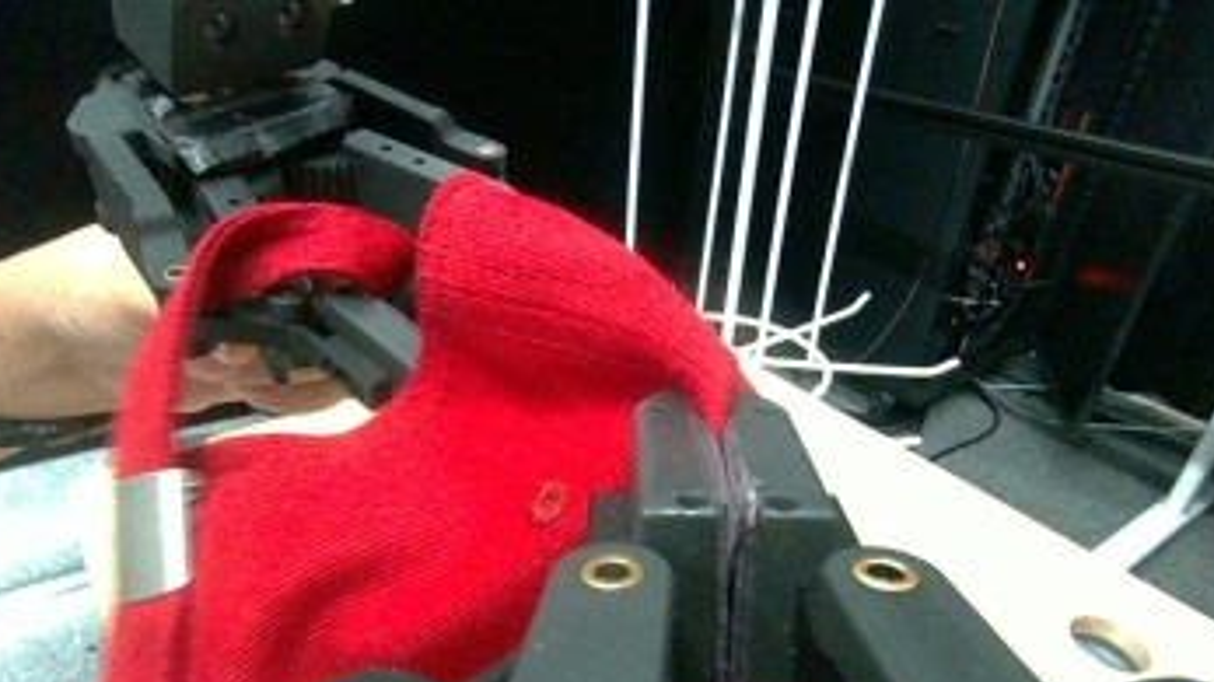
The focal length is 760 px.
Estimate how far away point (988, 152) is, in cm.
154.6
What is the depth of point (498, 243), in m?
0.111
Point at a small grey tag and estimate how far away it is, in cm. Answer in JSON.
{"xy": [152, 533], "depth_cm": 11.8}
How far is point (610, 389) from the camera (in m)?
0.121
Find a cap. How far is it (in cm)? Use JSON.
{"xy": [467, 491], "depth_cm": 11.6}
